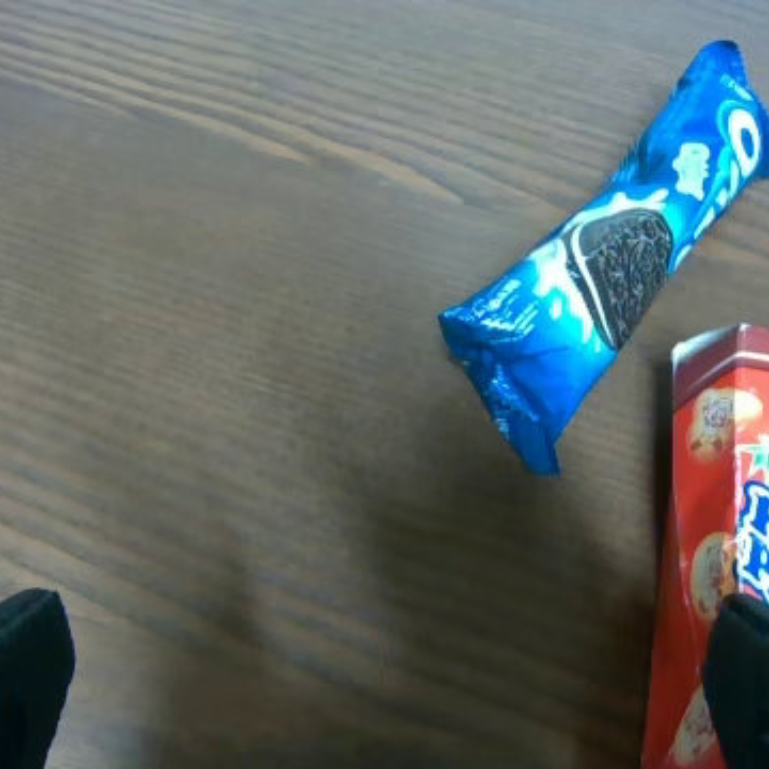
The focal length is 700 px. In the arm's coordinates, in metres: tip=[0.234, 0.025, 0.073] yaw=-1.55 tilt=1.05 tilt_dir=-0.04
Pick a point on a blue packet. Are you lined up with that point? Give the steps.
Blue packet: pixel (537, 332)
Spot straight below the gripper: (341, 722)
Gap right in the image ≈ 0.046 m
Gap up in the image ≈ 0.090 m
Image right, in the arm's axes = (cos(yaw), sin(yaw)) = (cos(-1.55), sin(-1.55)) = (0.021, -1.000)
Image up, in the arm's axes = (-sin(yaw), cos(yaw)) = (1.000, 0.021)
Move = gap right × image right + gap up × image up = 0.046 × (0.021, -1.000) + 0.090 × (1.000, 0.021) = (0.091, -0.044) m
Target = tip + move = (0.234, 0.025) + (0.091, -0.044) = (0.325, -0.019) m
Distance to move = √(0.091² + (-0.044)²) = 0.101 m
Lined up (within 0.02 m)? 0.101 ≥ 0.02, so no
